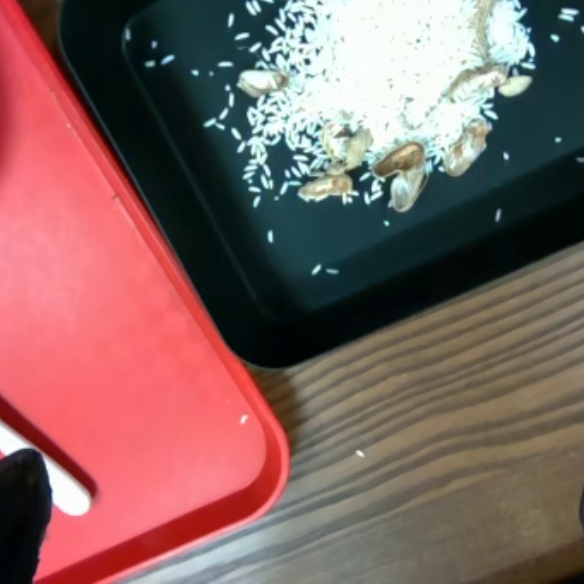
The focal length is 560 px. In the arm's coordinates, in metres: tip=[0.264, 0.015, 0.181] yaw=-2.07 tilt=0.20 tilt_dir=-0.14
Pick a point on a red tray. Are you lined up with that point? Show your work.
Red tray: at (43, 278)
Going straight down, the gripper lands at: (343, 252)
Offset right in the image ≈ -0.162 m
Offset up in the image ≈ -0.019 m
Image right, in the arm's axes = (cos(yaw), sin(yaw)) = (cos(-2.07), sin(-2.07)) = (-0.479, -0.878)
Image up, in the arm's axes = (-sin(yaw), cos(yaw)) = (0.878, -0.479)
Move = offset right * image right + offset up * image up = -0.162 * (-0.479, -0.878) + (-0.019) * (0.878, -0.479) = (0.061, 0.151) m
Target = tip + move = (0.264, 0.015) + (0.061, 0.151) = (0.325, 0.166) m
Length of the move = sqrt(0.061^2 + 0.151^2) = 0.163 m
Lined up (within 0.02 m)? 0.163 >= 0.02, so no
